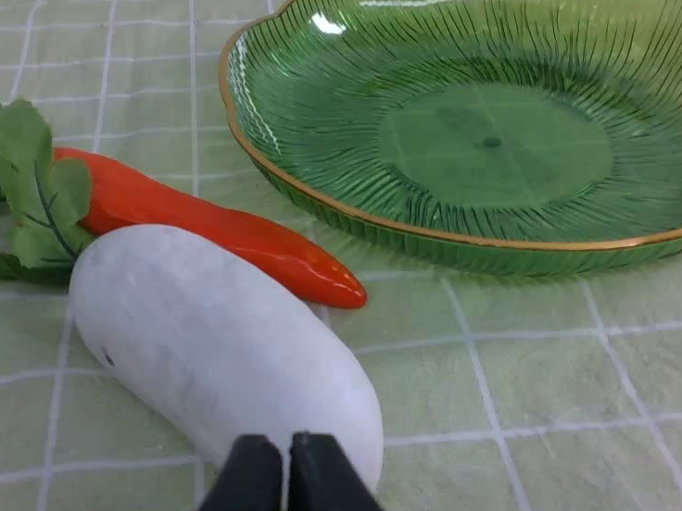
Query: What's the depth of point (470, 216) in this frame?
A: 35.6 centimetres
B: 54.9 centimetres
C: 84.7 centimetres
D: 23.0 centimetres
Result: A
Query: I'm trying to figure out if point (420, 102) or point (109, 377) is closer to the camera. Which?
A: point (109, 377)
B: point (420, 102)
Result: A
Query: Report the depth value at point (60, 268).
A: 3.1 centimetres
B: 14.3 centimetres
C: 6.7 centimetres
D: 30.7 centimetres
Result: D
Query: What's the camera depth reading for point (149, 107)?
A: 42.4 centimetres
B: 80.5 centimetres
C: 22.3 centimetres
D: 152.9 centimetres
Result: A
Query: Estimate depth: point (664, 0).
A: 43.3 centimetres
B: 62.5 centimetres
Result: A
